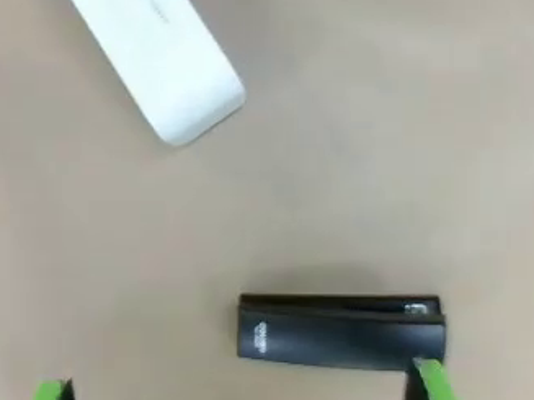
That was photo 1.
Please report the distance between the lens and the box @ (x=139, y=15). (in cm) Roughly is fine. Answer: 27
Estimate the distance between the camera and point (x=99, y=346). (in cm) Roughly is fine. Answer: 35
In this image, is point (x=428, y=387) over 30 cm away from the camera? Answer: no
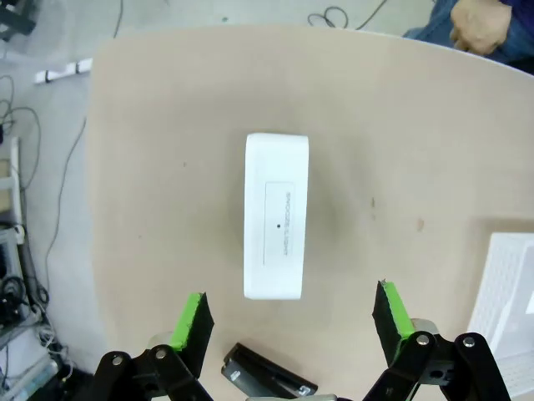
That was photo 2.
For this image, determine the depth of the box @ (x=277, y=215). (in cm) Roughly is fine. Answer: 23
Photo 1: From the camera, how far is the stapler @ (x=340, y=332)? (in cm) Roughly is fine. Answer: 30
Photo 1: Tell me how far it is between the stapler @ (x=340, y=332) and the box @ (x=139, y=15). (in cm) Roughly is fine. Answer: 19
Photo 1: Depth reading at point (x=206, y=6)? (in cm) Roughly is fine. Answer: 35
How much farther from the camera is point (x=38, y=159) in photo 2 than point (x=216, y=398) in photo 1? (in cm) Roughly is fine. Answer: 91
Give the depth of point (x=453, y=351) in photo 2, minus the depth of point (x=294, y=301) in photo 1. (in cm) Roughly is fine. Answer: -27
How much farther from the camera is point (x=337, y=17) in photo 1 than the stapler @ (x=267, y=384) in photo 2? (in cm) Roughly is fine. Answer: 5
